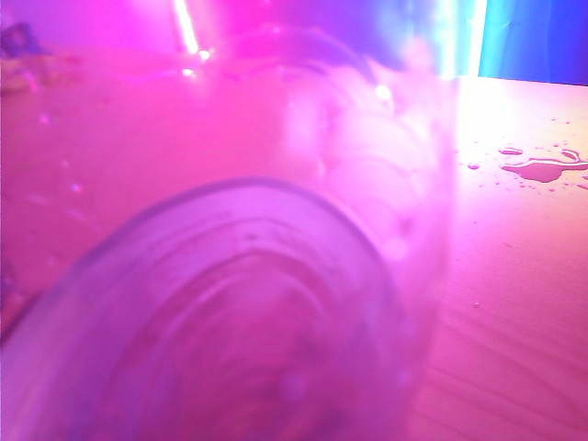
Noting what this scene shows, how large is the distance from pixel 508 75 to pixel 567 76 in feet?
0.57

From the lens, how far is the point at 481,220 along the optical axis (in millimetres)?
277

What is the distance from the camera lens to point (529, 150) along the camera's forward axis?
34.3 cm

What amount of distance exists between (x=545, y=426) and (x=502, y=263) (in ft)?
0.32

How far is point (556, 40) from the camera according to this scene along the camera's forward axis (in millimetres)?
1293

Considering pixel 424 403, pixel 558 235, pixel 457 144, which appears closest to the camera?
pixel 424 403

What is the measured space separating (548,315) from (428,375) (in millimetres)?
71

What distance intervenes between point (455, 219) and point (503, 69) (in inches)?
54.06

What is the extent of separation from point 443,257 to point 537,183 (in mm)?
111

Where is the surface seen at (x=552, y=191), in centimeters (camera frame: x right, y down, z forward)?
(17.6, -1.9, 29.3)

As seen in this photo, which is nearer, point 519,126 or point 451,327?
point 451,327

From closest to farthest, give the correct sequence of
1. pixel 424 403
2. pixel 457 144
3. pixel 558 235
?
1. pixel 424 403
2. pixel 558 235
3. pixel 457 144

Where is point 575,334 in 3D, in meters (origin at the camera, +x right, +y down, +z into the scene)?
(0.130, 0.055, 0.197)

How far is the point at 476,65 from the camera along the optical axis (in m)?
1.45

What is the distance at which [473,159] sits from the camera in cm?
34.1

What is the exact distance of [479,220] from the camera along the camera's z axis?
0.909ft

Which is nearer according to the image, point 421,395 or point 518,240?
point 421,395

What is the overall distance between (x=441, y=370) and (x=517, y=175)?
0.19m

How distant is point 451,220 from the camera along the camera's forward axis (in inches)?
11.05

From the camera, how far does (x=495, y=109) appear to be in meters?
0.42

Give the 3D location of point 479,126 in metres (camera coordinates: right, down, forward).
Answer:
(0.167, -0.086, 0.390)

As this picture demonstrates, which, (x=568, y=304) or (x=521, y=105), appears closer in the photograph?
(x=568, y=304)

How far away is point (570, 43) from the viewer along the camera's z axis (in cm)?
127.7
